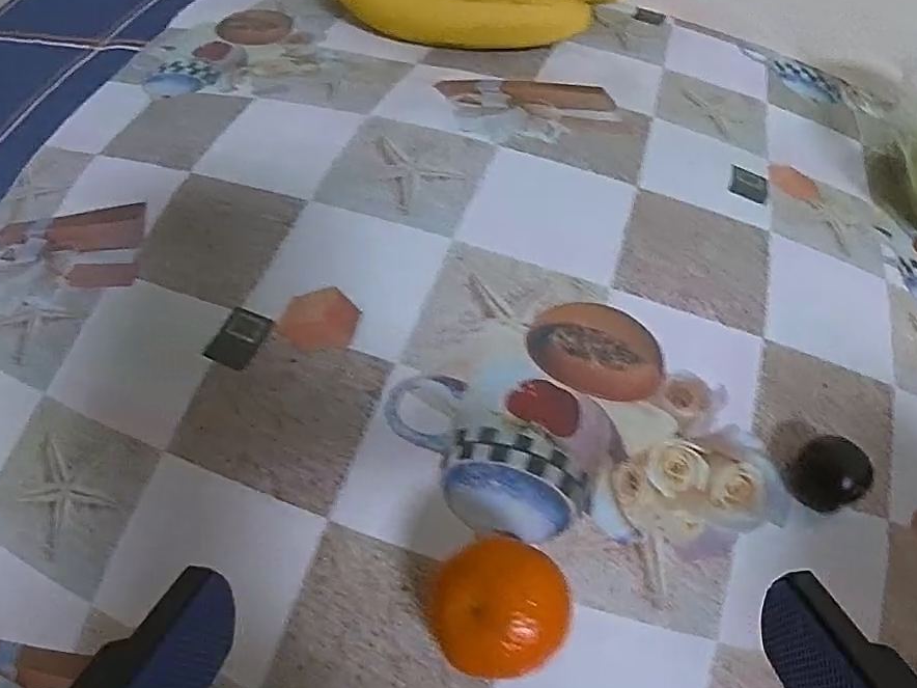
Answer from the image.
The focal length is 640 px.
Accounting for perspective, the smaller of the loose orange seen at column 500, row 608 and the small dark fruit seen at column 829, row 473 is the small dark fruit.
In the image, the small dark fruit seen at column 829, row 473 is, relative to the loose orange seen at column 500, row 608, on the right.
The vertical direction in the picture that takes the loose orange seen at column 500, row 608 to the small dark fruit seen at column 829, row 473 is up.
